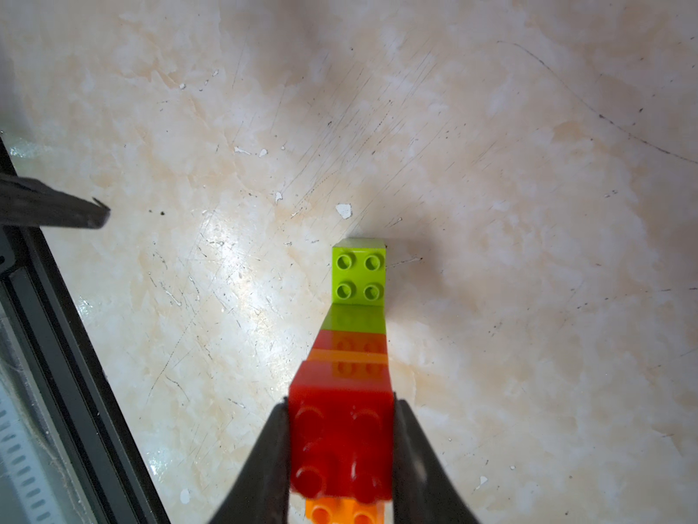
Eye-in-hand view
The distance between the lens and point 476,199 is 22.2 cm.
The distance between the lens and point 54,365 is 26.6 cm.
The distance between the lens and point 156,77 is 23.8 cm.
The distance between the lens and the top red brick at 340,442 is 8.8 cm.
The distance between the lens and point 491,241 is 22.3 cm.
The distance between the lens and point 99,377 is 26.5 cm.
